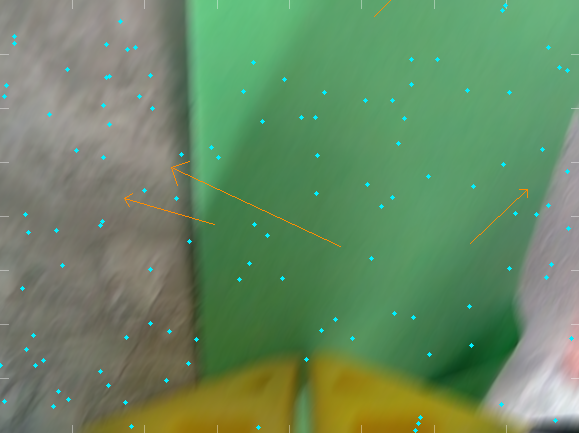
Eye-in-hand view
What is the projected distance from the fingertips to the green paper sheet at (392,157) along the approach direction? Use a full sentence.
The axial distance from the jaws to the green paper sheet at (392,157) is 0.4 in.
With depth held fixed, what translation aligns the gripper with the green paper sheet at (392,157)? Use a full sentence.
Aiming the tool tip at the green paper sheet at (392,157) without moving forward requires 0.6 in right and 1.5 in up.
